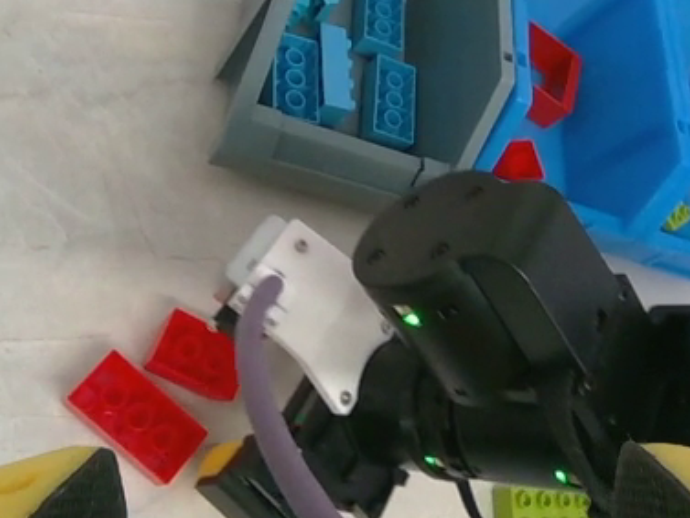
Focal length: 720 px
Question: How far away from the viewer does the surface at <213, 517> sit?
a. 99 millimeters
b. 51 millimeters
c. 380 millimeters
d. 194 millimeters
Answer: c

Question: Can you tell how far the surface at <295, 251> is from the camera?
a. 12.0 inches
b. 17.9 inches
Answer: a

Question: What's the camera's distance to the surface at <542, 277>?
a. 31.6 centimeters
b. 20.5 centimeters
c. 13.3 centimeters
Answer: b

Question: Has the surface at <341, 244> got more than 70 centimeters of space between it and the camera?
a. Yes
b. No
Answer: b

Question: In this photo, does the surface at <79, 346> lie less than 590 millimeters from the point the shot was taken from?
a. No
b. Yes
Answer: b

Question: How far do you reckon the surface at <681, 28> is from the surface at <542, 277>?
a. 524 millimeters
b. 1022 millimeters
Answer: a

